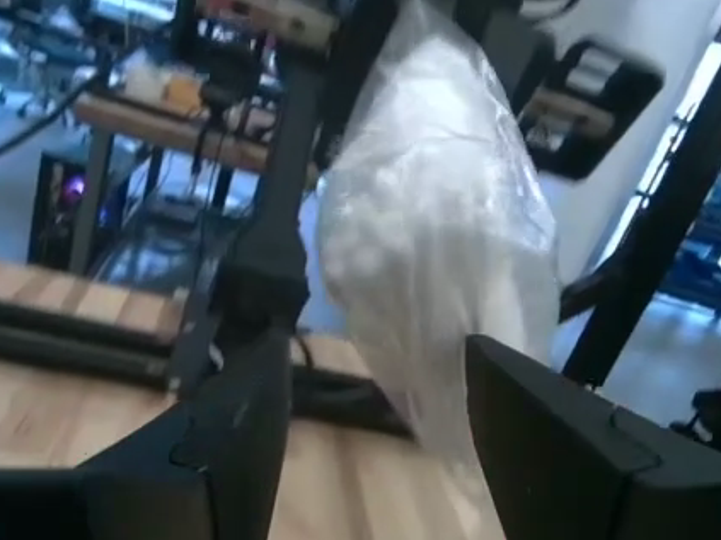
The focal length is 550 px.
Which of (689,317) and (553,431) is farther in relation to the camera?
(689,317)

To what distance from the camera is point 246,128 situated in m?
1.669

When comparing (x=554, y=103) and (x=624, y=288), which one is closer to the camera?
(x=554, y=103)

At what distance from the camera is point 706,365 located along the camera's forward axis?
3995 millimetres

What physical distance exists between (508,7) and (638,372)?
3.724m

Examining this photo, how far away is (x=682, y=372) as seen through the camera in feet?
12.191

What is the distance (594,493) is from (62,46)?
4.623m

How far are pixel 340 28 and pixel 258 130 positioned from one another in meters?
1.582

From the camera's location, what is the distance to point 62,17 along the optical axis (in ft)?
12.099

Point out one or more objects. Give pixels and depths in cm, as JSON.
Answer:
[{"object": "packet", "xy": [435, 258], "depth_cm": 12.2}]

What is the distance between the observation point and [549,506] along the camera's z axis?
0.076m

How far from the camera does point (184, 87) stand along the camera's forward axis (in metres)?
2.061

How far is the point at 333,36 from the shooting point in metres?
0.193

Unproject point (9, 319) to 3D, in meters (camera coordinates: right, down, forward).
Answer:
(-0.344, 0.048, 0.522)

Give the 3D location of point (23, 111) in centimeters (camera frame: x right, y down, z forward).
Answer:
(-257.6, -120.9, 404.6)

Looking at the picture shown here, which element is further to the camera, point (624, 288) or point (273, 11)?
point (624, 288)

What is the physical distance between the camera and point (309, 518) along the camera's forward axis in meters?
0.448

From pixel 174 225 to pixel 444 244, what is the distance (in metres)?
2.774
